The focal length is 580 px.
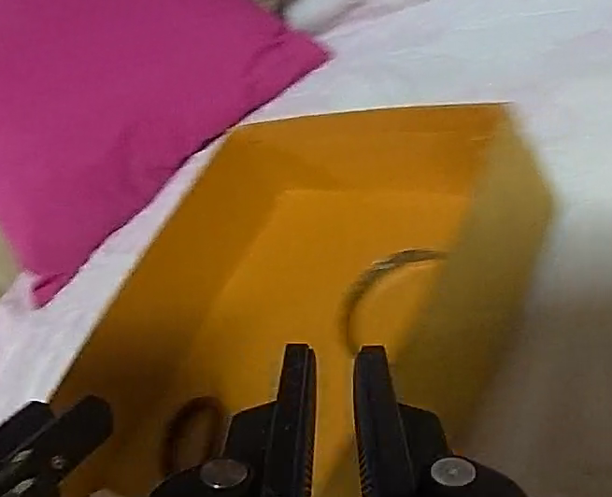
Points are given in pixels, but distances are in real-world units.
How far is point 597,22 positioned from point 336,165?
0.645 feet

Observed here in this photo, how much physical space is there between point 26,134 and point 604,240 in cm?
52.3

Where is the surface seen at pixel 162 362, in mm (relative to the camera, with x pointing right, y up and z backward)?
(-87, -70, -338)

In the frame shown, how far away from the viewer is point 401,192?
311mm

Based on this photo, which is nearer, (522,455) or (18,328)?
(522,455)

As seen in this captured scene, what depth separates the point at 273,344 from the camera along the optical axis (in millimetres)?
298

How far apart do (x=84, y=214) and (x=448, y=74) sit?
361 millimetres

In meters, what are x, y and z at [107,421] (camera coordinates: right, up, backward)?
(-0.077, -0.068, -0.209)

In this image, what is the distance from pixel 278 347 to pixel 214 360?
1.95 inches

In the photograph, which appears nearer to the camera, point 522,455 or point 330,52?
point 522,455

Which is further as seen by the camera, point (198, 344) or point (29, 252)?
point (29, 252)

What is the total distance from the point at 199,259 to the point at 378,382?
25.7 cm

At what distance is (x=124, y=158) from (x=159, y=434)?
11.79 inches

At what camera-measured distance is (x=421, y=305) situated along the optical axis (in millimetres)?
179

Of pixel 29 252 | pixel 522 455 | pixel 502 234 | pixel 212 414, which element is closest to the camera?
pixel 522 455

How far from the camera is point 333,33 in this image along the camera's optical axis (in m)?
0.60

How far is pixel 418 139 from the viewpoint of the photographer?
262mm

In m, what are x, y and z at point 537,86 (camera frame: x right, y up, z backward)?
(0.137, 0.094, -0.310)

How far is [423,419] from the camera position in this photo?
0.10 metres

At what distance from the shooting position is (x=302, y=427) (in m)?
0.10

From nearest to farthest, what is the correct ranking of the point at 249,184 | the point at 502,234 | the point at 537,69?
the point at 502,234 → the point at 537,69 → the point at 249,184

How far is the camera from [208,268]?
0.35 meters

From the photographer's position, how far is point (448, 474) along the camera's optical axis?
0.08 metres
